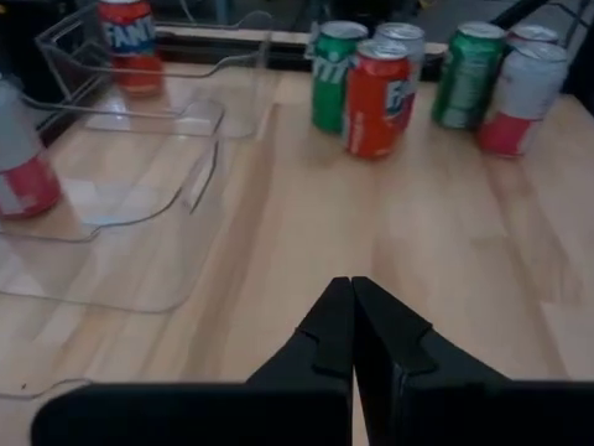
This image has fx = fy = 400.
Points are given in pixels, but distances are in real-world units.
* **point [536, 354] → point [224, 369] length:** 9.2 inches
* **closest between point [331, 128] and point [536, 354]:** point [536, 354]
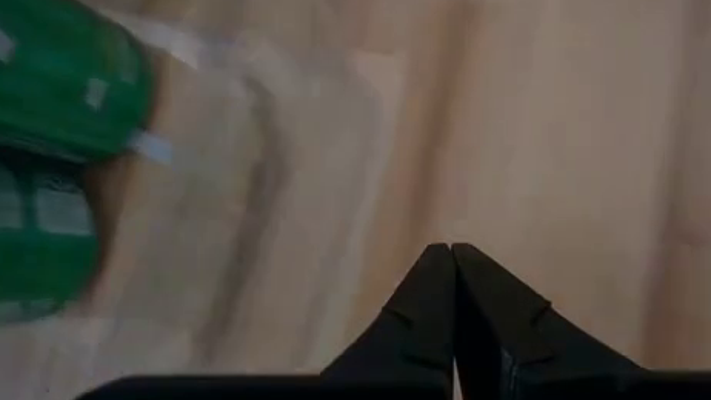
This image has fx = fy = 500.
* **point [154, 206] → point [200, 85] length:** 2.2 inches
* **closest between point [200, 85] and point [599, 33]:** point [599, 33]
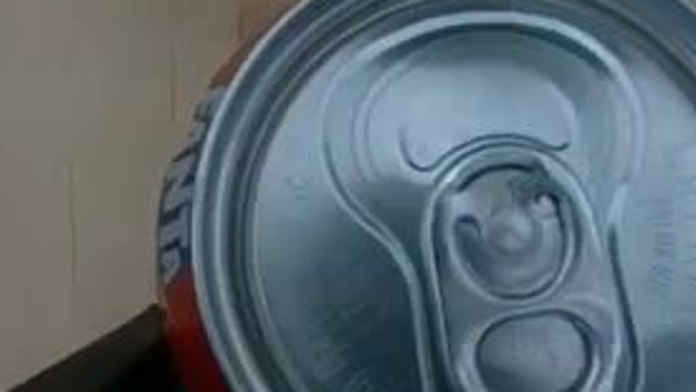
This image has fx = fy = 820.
* **point [375, 319] → point [611, 82] length:** 1.2 inches
* **closest between point [380, 11] and point [218, 21]:** point [380, 11]
